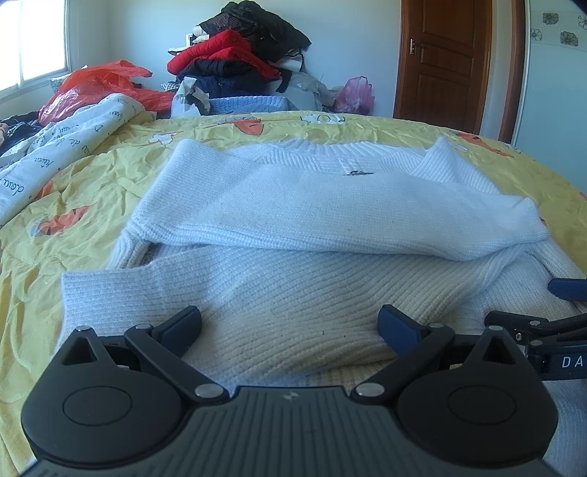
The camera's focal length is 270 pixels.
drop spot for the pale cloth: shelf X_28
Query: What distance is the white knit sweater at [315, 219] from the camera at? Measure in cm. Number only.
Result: 19.9
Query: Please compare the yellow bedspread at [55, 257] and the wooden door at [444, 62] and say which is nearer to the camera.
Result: yellow bedspread
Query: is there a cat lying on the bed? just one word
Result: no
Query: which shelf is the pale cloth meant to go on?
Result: shelf X_28
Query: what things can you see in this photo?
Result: there's a pale cloth on a yellow patterned bedspread, a pile of clothes and bags, a window, a brown door and a black gripper.
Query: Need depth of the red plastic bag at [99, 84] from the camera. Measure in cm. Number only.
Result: 62.0
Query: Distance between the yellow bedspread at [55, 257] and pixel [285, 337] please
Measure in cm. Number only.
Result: 22.6
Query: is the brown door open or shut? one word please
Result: shut
